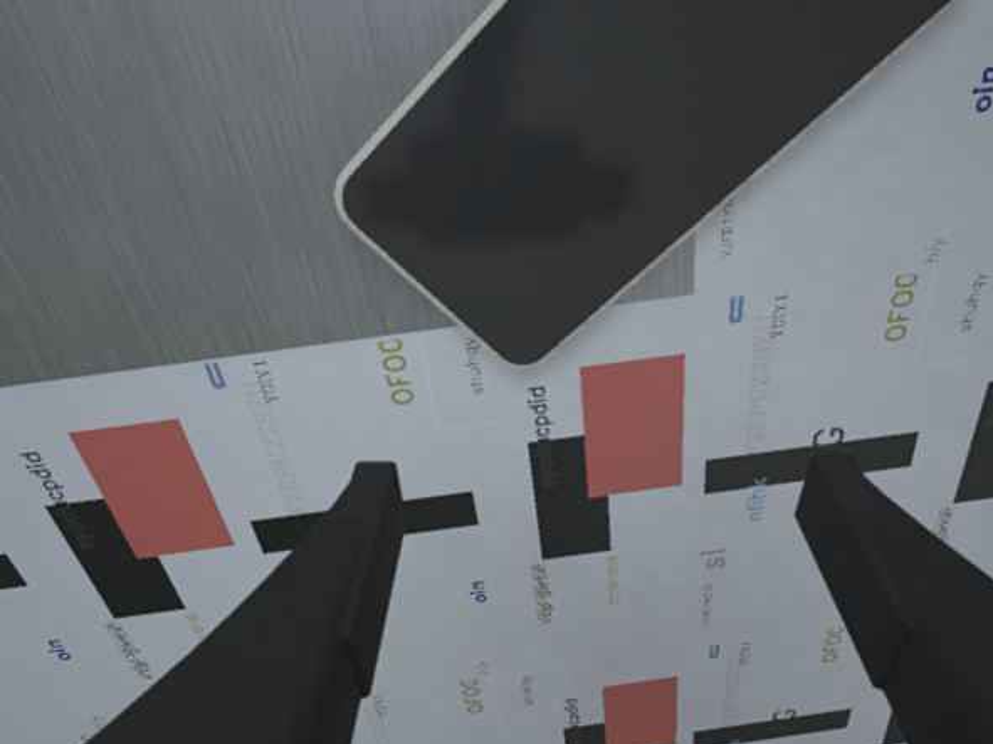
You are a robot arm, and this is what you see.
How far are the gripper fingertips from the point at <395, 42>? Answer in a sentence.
The point at <395, 42> sits 11.9 centimeters from the gripper's fingertips.
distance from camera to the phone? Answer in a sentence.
The phone is at a depth of 16.1 centimeters.
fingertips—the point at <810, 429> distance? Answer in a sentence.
The gap between the jaw tips and the point at <810, 429> is about 14.5 centimeters.
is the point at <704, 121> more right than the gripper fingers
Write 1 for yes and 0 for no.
1
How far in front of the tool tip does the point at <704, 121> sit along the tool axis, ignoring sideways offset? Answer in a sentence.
To be level with the point at <704, 121>, the gripper must still advance 9.5 centimeters.
